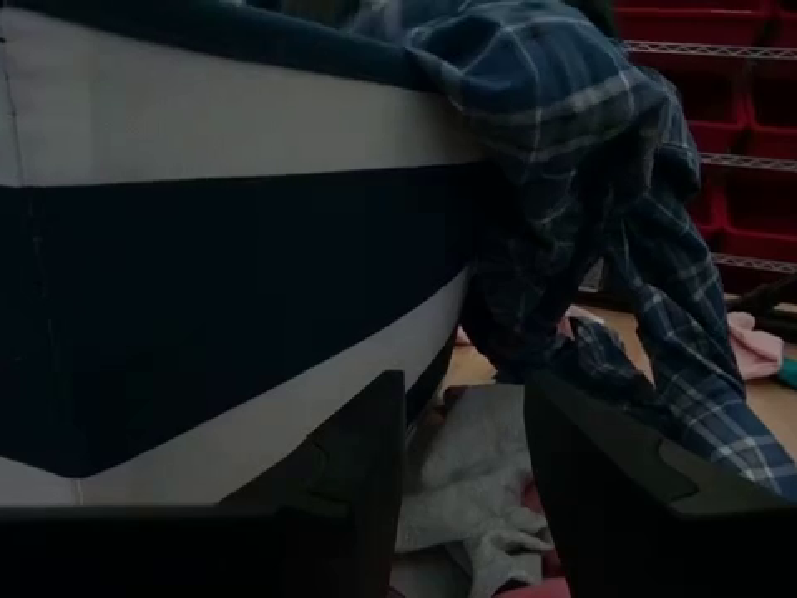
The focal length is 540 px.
To put the navy white-striped bin at (171,249) at the image centre by turning the camera, should the camera turn right or left?
=> Left.
Between saying the navy white-striped bin at (171,249) is on the photo's right and saying it is on the photo's left, which is accurate, the first or the second?
=> The second.
